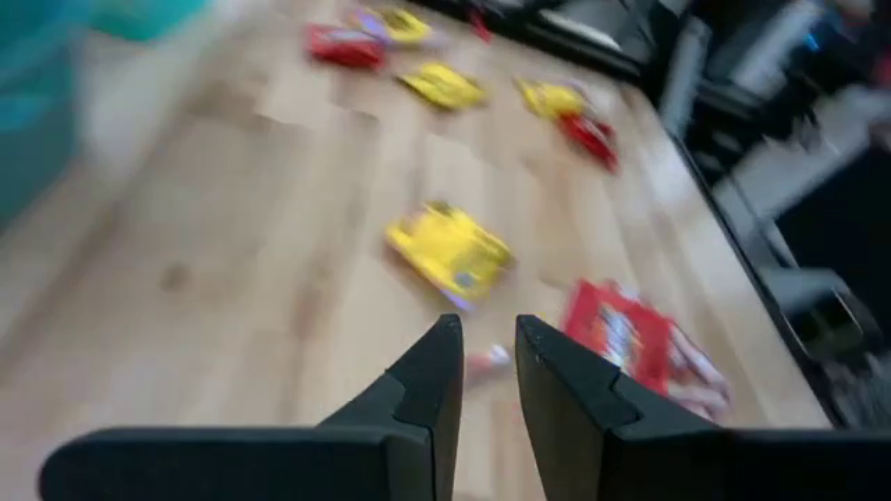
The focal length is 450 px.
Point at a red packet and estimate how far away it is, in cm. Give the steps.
Position in the image: (610, 324)
Endpoints: (572, 302), (670, 360)
Apparent size = √((670 − 572)² + (360 − 302)²) = 114 px
Real size ≈ 7.2 cm
Depth = focal length × real size ÷ apparent size = 450 × 7.2 ÷ 114 = 28.4 cm
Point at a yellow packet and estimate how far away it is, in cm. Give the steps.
Position in the image: (453, 251)
Endpoints: (414, 215), (492, 285)
Apparent size = √((492 − 414)² + (285 − 215)²) = 105 px
Real size ≈ 6.6 cm
Depth = focal length × real size ÷ apparent size = 450 × 6.6 ÷ 105 = 28.3 cm
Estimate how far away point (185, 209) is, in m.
0.26
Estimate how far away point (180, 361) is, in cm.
20.3
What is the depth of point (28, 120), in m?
0.20
